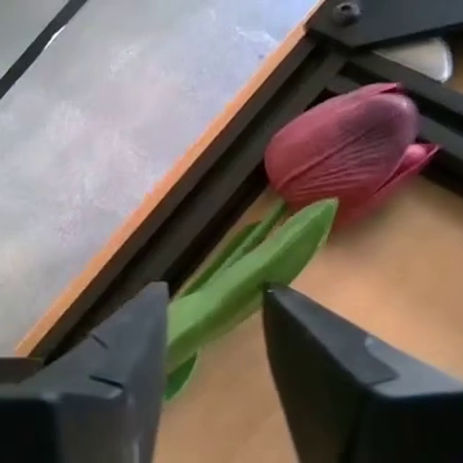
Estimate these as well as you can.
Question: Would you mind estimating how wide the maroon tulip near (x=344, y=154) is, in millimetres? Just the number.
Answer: 50

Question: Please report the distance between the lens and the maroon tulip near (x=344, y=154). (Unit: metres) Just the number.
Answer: 0.136

